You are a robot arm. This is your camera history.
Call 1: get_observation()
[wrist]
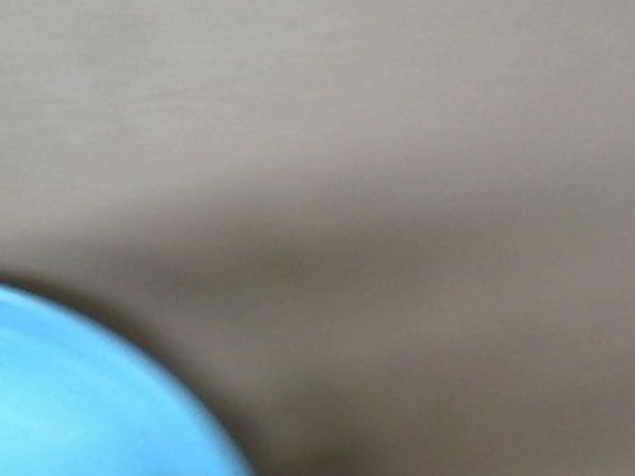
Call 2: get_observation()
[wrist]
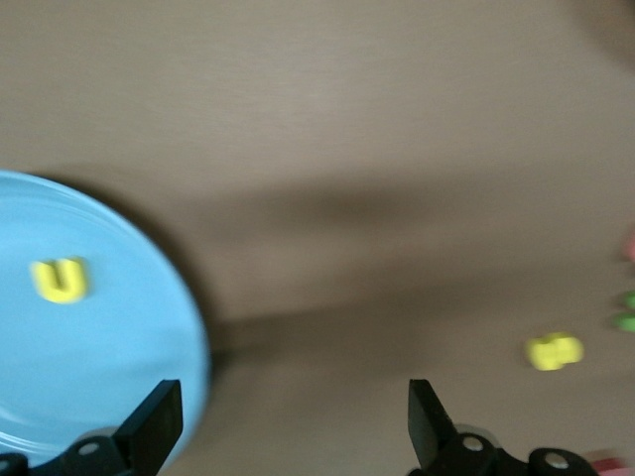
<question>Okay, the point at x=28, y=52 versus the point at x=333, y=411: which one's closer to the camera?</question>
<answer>the point at x=28, y=52</answer>
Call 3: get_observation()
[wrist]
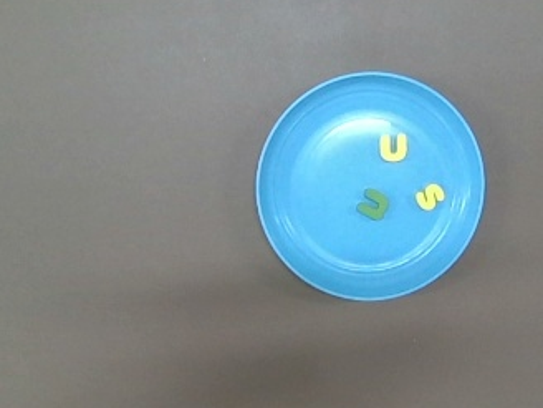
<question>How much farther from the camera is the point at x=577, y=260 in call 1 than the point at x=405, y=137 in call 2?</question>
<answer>1.2 inches</answer>
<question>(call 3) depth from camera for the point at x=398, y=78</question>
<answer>21.2 inches</answer>
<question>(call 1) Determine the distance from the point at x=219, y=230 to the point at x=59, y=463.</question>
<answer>3.1 inches</answer>
